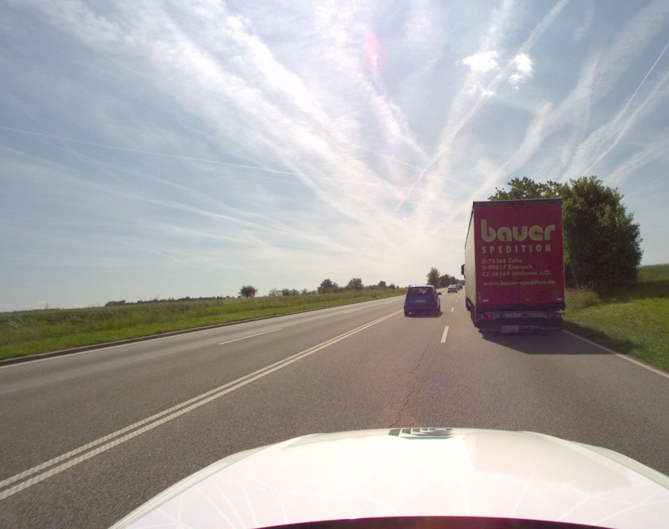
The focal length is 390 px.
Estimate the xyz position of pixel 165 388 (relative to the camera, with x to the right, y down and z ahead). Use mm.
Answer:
(-2601, 1979, 6891)

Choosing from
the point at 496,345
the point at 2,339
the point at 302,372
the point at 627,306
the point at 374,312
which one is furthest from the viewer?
the point at 374,312

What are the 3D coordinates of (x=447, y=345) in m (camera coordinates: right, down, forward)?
(2.84, 2.00, 9.24)

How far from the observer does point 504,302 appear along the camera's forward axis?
1013 centimetres

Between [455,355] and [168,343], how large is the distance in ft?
29.3

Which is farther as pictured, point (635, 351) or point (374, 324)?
point (374, 324)

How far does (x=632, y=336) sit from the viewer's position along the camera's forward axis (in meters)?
8.32

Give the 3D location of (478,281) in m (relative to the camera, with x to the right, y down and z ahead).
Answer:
(4.10, 0.48, 10.40)

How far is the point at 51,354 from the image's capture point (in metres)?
11.3

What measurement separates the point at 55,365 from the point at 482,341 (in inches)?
393

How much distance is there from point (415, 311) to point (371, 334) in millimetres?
6034

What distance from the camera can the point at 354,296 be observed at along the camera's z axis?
150 ft

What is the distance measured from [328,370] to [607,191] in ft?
66.4

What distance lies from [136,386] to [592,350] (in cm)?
886

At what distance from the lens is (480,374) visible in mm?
6298

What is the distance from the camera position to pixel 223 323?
18.6 meters

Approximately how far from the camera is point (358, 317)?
19.7m

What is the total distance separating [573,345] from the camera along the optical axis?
8.40 m

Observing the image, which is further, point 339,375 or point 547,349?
point 547,349

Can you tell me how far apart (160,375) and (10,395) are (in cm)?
198

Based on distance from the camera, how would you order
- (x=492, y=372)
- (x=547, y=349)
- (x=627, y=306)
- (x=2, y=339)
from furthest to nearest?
(x=627, y=306) → (x=2, y=339) → (x=547, y=349) → (x=492, y=372)

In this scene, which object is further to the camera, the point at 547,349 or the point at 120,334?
the point at 120,334

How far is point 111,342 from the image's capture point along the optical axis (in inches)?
519
